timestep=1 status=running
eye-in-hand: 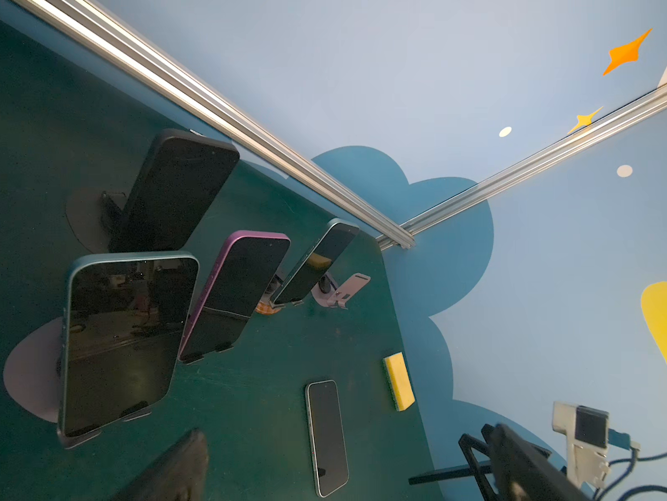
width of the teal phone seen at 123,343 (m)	0.08
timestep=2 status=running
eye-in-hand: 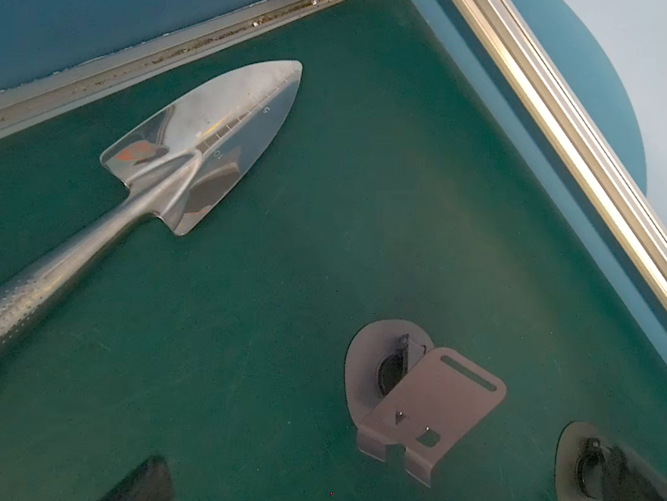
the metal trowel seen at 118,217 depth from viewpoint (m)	0.25
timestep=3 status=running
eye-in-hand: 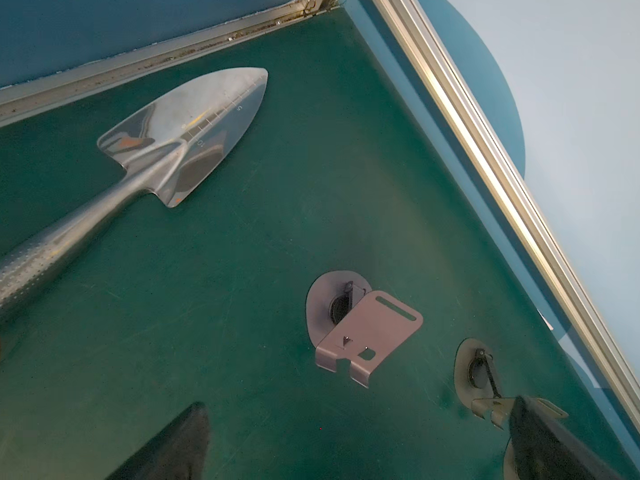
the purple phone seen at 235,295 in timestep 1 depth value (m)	0.26
